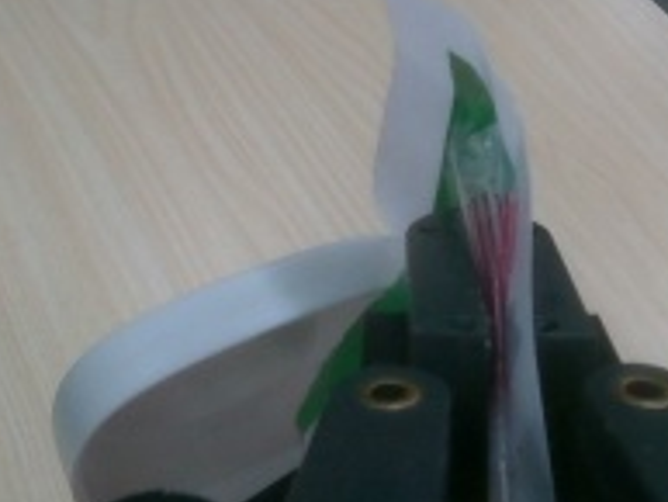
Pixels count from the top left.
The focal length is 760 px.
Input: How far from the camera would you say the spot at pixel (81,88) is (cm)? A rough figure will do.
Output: Roughly 38cm.
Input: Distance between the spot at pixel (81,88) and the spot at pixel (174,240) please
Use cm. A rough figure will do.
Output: Estimated: 10cm.
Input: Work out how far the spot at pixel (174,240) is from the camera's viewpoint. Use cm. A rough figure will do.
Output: Somewhere near 34cm.
